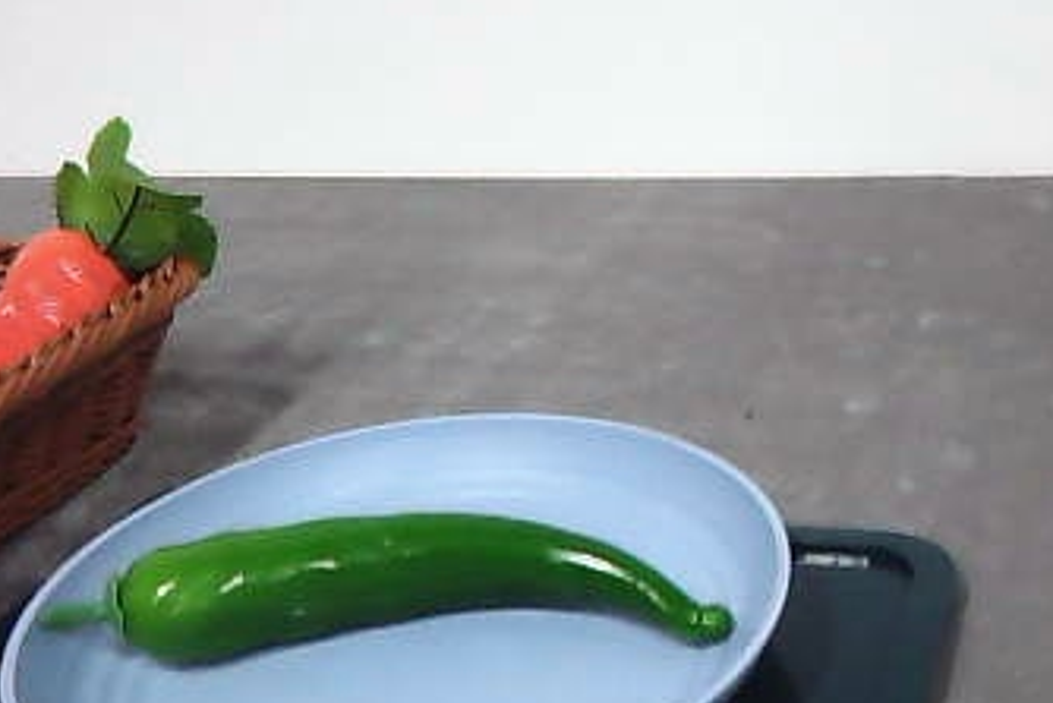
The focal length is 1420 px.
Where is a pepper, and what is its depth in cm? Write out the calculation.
Pixel: (250, 587)
Opposite edges: (104, 596), (662, 575)
Span in the image = √((662 − 104)² + (596 − 575)²) = 558 px
Actual span ≈ 14.6 cm
Depth = focal length × actual span ÷ span in the image = 1420 × 14.6 ÷ 558 = 37.2 cm
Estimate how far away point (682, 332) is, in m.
0.580
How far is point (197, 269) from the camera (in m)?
0.520
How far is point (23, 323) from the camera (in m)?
0.468
